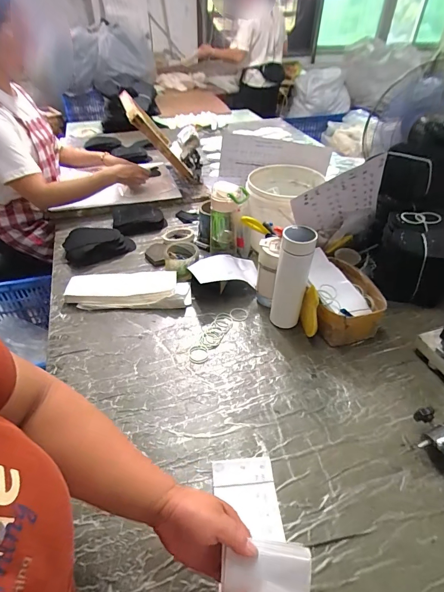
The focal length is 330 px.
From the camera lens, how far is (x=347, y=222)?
32.98 inches

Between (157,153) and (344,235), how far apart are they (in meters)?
0.941

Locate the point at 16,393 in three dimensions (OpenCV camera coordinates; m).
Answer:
(-0.223, 0.105, 0.362)

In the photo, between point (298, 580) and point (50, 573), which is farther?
point (298, 580)

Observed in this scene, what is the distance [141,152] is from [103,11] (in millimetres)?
1358

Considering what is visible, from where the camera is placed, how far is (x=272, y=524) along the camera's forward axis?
46.4 cm

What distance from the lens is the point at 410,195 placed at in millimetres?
884

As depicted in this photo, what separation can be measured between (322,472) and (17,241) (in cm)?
113.6

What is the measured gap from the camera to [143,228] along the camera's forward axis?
3.448 ft

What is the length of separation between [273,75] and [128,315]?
228.4 centimetres

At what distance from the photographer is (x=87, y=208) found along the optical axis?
1100mm

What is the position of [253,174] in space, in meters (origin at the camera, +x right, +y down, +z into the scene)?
(0.093, -0.354, 0.976)

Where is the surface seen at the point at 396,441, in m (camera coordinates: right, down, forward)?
(0.293, 0.244, 0.559)

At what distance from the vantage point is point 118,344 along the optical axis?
707 mm

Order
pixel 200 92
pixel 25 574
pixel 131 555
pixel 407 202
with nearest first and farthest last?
pixel 25 574 < pixel 131 555 < pixel 407 202 < pixel 200 92

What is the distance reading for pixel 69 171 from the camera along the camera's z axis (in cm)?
137.1

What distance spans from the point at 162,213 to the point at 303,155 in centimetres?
46.7

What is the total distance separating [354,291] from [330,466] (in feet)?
1.207

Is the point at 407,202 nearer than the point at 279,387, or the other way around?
the point at 279,387

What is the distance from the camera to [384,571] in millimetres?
427

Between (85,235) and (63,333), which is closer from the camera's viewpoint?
(63,333)

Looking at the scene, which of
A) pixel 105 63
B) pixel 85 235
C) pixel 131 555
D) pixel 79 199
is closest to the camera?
pixel 131 555

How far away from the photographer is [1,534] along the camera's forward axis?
20.6 centimetres
